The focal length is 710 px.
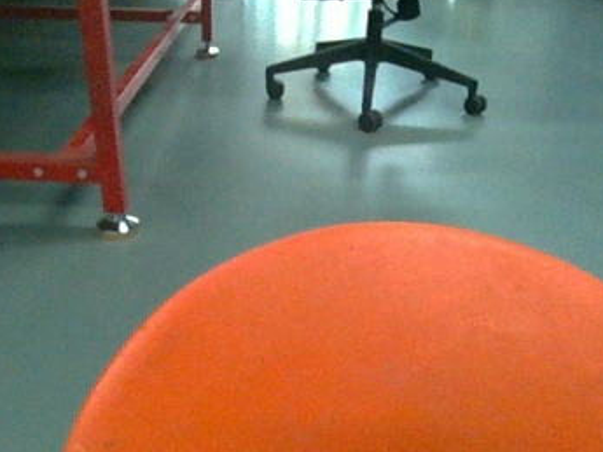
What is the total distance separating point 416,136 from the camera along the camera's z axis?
193.6cm

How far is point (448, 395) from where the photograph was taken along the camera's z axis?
90 millimetres

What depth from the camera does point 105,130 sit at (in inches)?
50.43

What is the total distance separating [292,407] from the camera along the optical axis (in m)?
0.088

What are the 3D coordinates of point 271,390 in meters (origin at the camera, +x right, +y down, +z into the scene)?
(-0.004, 0.021, 0.090)

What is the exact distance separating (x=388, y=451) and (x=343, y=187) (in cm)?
153.3

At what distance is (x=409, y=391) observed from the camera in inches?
3.53

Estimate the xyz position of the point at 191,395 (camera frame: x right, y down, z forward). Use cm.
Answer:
(-1.4, 2.2, 9.0)

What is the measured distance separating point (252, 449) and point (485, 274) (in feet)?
0.154

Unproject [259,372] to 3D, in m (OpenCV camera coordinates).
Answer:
(-0.006, 0.020, 0.093)

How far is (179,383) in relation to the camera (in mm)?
92

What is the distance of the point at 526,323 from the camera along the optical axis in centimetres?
10.0

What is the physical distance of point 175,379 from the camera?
0.092 m

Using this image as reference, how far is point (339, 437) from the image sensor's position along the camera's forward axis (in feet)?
0.277
